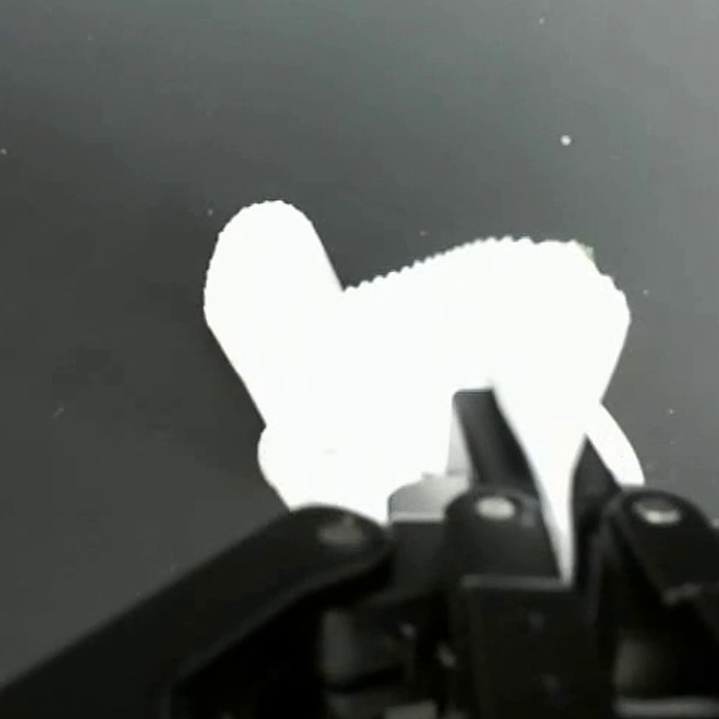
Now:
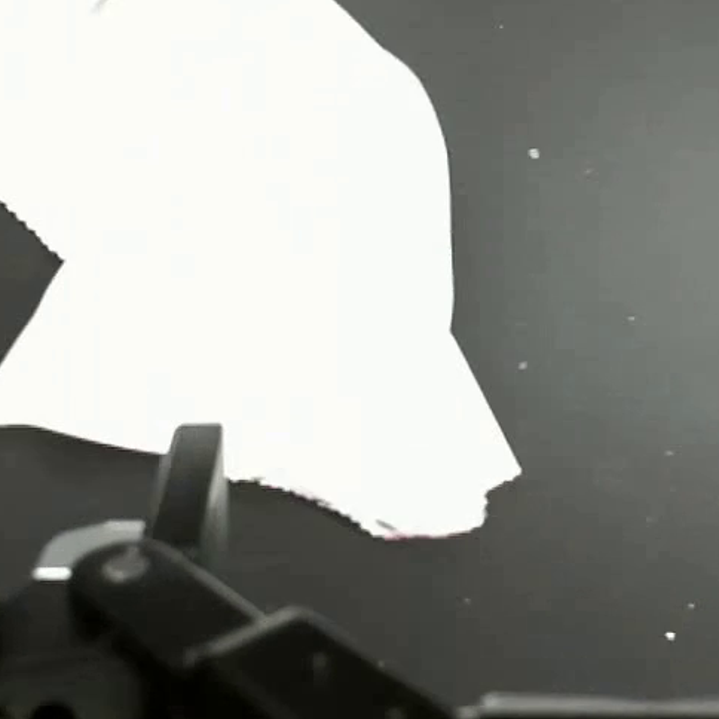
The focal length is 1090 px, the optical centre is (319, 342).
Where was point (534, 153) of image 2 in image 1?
[566, 140]
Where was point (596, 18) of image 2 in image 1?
[634, 20]
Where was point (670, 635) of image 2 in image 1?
hidden
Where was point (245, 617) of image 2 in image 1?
on the gripper
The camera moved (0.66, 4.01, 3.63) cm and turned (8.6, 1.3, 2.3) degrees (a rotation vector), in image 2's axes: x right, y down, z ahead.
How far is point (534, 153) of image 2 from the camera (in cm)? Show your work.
In image 1: (566, 140)
Lens distortion: small
Without the rotation = (566, 140) rotated by (-8.6, -1.3, -2.3) degrees = (531, 297)
Disparity in y = 297 - 153 = 144 px
Pixels from centre = 297 - 342 = -45 px
Depth = (focal length × move down - pixels from centre × move ahead) / disparity = (1090 × 4.01 - (-45) × 3.63) / 144 = (4370.9 - (-163.35)) / 144 = 4534.25 / 144 = 31.5 cm
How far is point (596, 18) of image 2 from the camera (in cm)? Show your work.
In image 1: (634, 20)
Lens distortion: small
Without the rotation = (634, 20) rotated by (-8.6, -1.3, -2.3) degrees = (588, 182)
Disparity in y = 182 - 18 = 164 px
Pixels from centre = 182 - 342 = -160 px
Depth = (focal length × move down - pixels from centre × move ahead) / disparity = (1090 × 4.01 - (-160) × 3.63) / 164 = (4370.9 - (-580.8)) / 164 = 4951.7 / 164 = 30.2 cm
